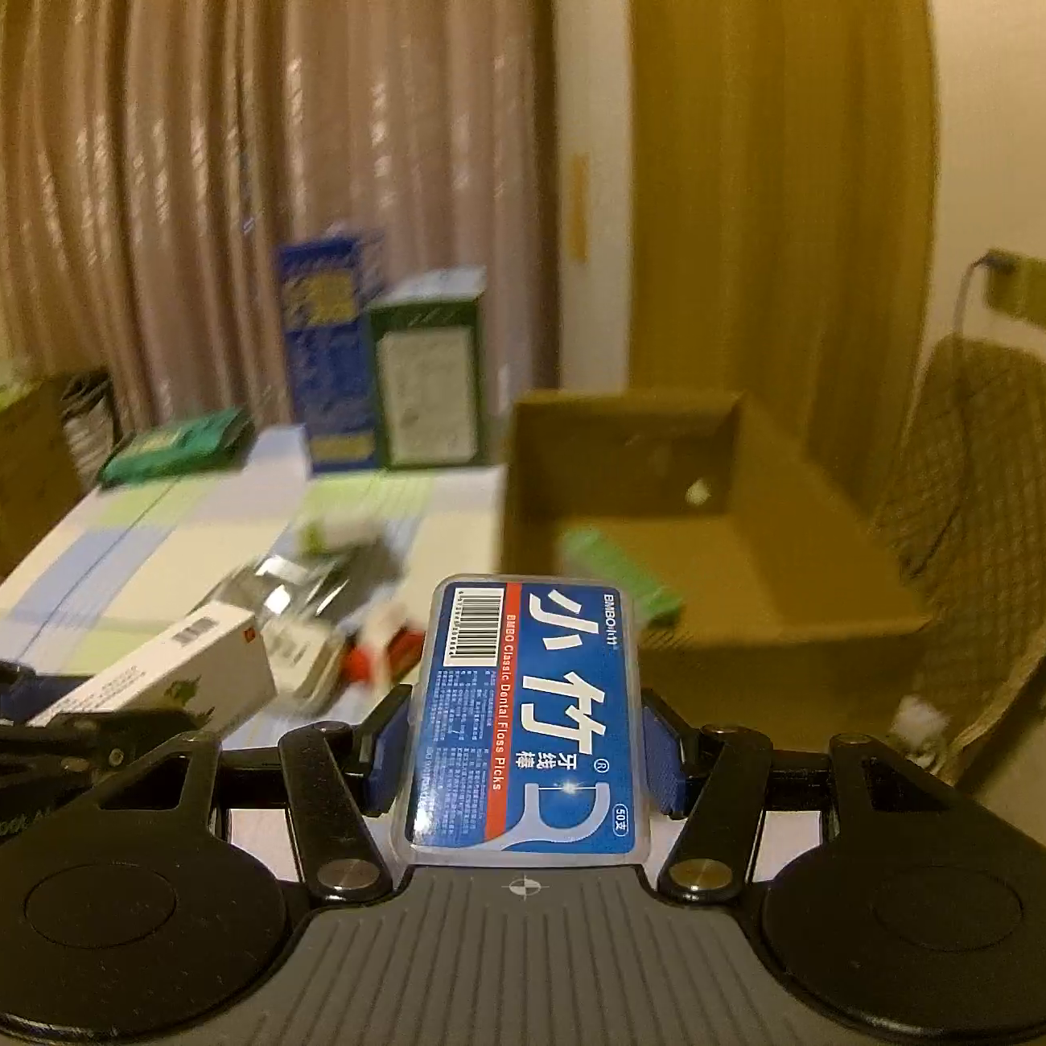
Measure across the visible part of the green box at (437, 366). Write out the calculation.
Physical size ≈ 12.2 cm
Edge pixels: (374, 368), (486, 366)
Apparent size = √((486 − 374)² + (368 − 366)²) = 112 px
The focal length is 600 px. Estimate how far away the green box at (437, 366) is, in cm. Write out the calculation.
Depth = focal length × physical size ÷ apparent size = 600 × 12.2 ÷ 112 = 65.4 cm
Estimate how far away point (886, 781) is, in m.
0.074
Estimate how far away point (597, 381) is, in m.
1.051
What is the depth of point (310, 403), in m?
0.641
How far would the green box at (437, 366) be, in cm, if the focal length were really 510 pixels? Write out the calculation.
Depth = focal length × physical size ÷ apparent size = 510 × 12.2 ÷ 112 = 55.6 cm
